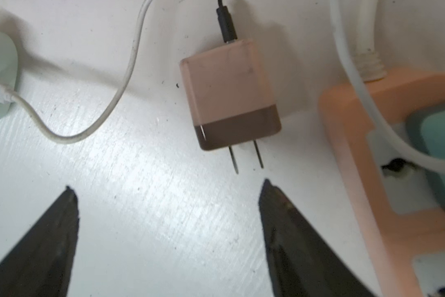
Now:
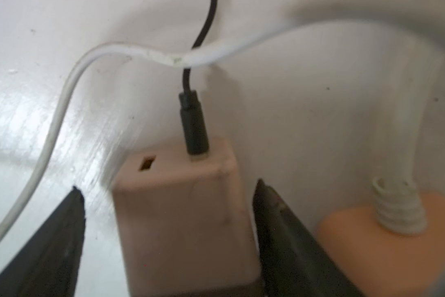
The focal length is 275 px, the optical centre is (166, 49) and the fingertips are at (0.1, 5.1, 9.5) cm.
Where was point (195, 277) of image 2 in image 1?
[234, 105]
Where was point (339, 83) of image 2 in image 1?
out of view
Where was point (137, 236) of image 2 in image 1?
[196, 86]
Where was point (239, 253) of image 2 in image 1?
[259, 88]
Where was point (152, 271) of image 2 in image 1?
[207, 106]
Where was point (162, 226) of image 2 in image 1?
[211, 79]
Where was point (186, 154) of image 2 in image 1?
[223, 42]
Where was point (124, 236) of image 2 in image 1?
[189, 88]
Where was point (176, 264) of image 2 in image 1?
[221, 99]
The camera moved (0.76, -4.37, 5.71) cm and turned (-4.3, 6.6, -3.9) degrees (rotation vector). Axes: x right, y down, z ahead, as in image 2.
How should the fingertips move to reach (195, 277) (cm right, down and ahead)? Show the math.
Same point in image 1: (234, 105)
Lens distortion: small
With the camera's turn undone = (234, 105) rotated by (4.3, -6.6, 3.9) degrees = (197, 86)
Disparity in y = 86 - 277 = -191 px
Pixels from centre = 86 - 49 = 37 px
Depth = (focal length * move down - pixels from centre * move ahead) / disparity = (275 * (-4.37) - 37 * 5.71) / (-191) = (-1201.75 - 211.27) / (-191) = -1413.02 / (-191) = 7.4 cm
Right of the camera ≈ 0.8 cm
Down from the camera ≈ 5.7 cm
Offset = (right, down, depth) - fingertips = (0.8, 5.7, 7.4) - (0.1, 5.1, 9.5) = (0.7, 0.6, -2.1) cm
Between the fingers? yes
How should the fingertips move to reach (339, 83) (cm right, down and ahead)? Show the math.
Same point in image 1: out of view, so can't triangulate
Depth ≈ 10.1 cm
Right of the camera = (x - centre x) * depth / focal length = (339 - 166) * 10.1 / 275 = 6.4 cm
Down from the camera = (y - centre y) * depth / focal length = (83 - 49) * 10.1 / 275 = 1.2 cm
Offset = (right, down, depth) - fingertips = (6.4, 1.2, 10.1) - (0.1, 5.1, 9.5) = (6.3, -3.9, 0.6) cm
Between the fingers? no
